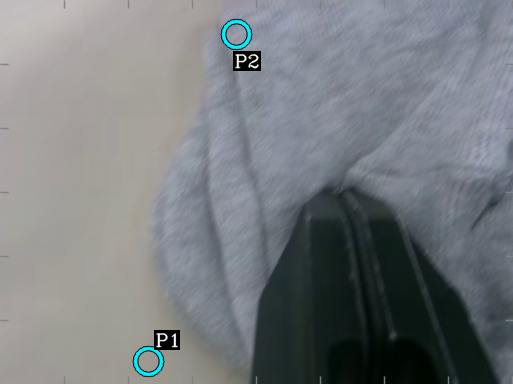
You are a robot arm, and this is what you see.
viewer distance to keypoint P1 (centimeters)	9.7
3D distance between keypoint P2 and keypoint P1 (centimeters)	7.9
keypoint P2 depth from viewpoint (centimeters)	10.6
